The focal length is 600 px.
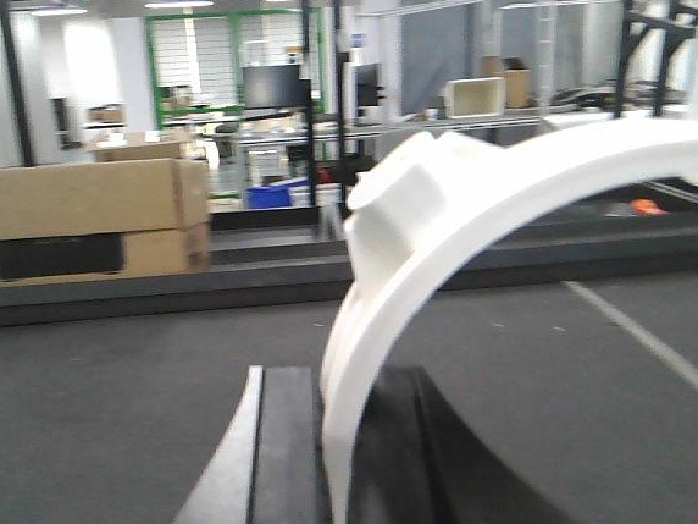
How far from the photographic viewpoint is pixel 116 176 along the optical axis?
1.080 metres

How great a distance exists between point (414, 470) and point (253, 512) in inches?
0.88

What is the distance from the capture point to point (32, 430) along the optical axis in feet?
2.563

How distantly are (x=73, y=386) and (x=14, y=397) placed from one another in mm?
81

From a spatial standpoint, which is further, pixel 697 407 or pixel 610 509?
pixel 697 407

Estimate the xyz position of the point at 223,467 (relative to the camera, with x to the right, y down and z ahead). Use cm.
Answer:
(-1.8, 2.9, 8.6)

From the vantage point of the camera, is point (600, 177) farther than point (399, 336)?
No

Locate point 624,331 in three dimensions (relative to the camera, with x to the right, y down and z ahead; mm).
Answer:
(425, 107, 955)

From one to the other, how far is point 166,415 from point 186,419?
3.1 centimetres

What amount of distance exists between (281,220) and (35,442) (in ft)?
4.248

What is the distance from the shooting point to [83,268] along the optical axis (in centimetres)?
111.9

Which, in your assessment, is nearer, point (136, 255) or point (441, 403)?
point (441, 403)

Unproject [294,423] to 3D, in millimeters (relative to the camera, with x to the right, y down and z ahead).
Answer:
(-8, 25, 93)

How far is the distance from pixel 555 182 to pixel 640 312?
104.4 cm

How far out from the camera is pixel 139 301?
44.14 inches

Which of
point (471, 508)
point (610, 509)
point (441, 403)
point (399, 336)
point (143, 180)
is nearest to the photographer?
point (471, 508)

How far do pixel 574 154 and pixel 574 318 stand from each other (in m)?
0.994

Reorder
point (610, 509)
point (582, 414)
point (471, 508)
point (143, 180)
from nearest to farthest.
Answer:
point (471, 508)
point (610, 509)
point (582, 414)
point (143, 180)

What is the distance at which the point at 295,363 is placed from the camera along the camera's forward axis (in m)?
0.911

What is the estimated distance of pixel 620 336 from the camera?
36.96 inches

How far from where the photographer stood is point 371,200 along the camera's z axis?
0.311 ft

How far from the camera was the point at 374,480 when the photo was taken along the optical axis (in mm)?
83

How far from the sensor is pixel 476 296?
112.8 centimetres
